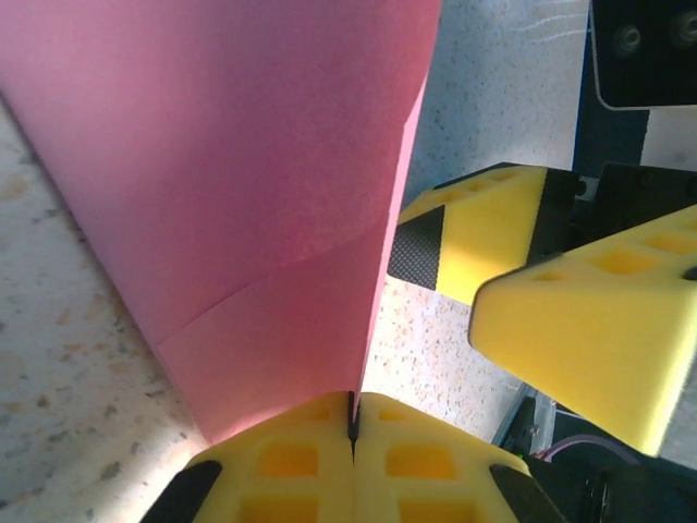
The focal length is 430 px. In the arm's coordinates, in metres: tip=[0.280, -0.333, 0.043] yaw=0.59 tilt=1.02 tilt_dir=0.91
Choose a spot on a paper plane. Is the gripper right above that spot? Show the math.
Paper plane: pixel (240, 185)
Going straight down, the gripper lands at: (301, 397)
Gap right in the picture: about -0.011 m
Gap up in the picture: about 0.050 m
Picture right, in the arm's axes = (cos(yaw), sin(yaw)) = (cos(0.59), sin(0.59)) = (0.831, 0.556)
Picture up, in the arm's axes = (-sin(yaw), cos(yaw)) = (-0.556, 0.831)
Move = gap right * picture right + gap up * picture up = -0.011 * (0.831, 0.556) + 0.050 * (-0.556, 0.831) = (-0.037, 0.035) m
Target = tip + move = (0.280, -0.333) + (-0.037, 0.035) = (0.243, -0.298) m
Length of the move = sqrt((-0.037)^2 + 0.035^2) = 0.051 m
Lined up (within 0.02 m)? 0.051 >= 0.02, so no
